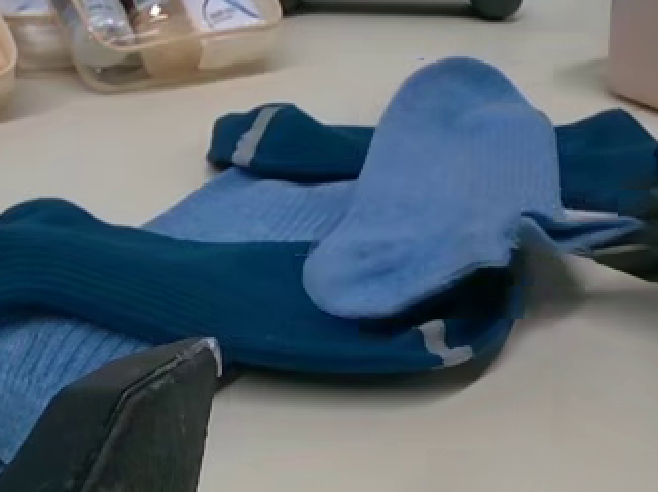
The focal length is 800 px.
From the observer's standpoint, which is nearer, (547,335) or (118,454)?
(118,454)

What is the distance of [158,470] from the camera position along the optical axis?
81mm

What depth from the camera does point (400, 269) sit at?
24.3cm

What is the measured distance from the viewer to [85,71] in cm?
46.8

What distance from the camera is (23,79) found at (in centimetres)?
49.4

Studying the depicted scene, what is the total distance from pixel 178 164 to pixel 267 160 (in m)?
0.056

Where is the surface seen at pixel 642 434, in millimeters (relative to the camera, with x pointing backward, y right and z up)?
(-189, 77, -47)

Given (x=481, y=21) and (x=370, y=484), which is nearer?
(x=370, y=484)

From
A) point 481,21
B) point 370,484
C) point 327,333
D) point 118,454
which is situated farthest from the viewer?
point 481,21

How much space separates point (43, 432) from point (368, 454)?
4.95 inches

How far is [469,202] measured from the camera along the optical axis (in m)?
0.281

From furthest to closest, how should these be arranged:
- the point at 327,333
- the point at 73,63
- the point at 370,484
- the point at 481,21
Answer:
1. the point at 481,21
2. the point at 73,63
3. the point at 327,333
4. the point at 370,484

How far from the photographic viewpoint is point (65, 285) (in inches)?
8.66

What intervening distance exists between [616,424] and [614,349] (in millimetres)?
33

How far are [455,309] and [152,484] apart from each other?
0.524ft

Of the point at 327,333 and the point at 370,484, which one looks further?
the point at 327,333

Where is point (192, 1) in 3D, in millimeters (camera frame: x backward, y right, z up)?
(-489, -79, 143)

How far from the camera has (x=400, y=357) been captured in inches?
8.08

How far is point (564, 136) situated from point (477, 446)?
21.4 cm

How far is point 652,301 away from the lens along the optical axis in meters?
0.244

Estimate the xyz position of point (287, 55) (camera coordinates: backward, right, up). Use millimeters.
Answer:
(-541, -27, 125)

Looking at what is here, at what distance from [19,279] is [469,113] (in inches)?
8.32

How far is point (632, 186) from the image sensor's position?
31.4 centimetres
